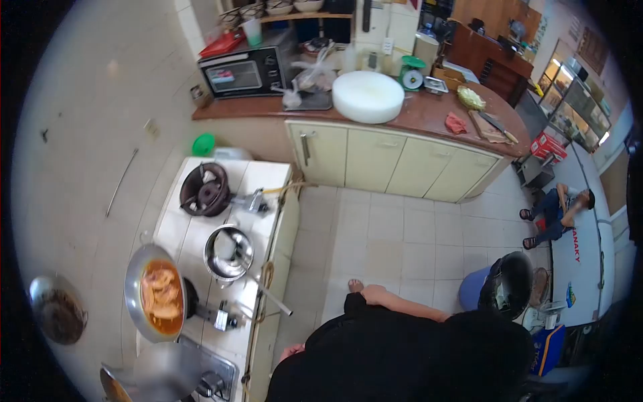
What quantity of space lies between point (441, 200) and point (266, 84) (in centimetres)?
163.3

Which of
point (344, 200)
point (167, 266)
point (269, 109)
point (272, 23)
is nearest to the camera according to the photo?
point (167, 266)

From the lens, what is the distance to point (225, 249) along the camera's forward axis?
835 mm

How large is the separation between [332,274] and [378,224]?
53.6 cm

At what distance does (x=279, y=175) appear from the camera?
1037 mm

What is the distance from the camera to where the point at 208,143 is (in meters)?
1.280

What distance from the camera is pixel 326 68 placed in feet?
3.548

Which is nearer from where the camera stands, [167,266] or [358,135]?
[167,266]

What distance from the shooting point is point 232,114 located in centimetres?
119.1

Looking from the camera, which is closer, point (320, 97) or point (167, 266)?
point (167, 266)

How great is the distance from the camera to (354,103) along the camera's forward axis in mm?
989

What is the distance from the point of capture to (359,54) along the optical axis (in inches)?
41.24

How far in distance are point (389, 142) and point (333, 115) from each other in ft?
1.172

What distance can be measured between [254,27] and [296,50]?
0.327 meters

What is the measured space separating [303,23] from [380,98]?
738mm

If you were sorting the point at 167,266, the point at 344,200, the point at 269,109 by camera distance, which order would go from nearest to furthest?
the point at 167,266
the point at 269,109
the point at 344,200

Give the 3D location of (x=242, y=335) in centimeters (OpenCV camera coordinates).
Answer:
(-38.4, 63.0, 69.6)

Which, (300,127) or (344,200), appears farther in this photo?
(344,200)

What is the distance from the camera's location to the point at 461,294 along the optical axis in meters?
1.215

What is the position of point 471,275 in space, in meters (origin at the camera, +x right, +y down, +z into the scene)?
(1.070, 0.610, 1.183)

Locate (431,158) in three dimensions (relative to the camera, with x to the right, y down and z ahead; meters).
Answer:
(0.664, -0.229, 1.201)

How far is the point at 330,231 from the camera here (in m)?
1.625

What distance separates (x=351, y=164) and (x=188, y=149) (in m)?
1.181
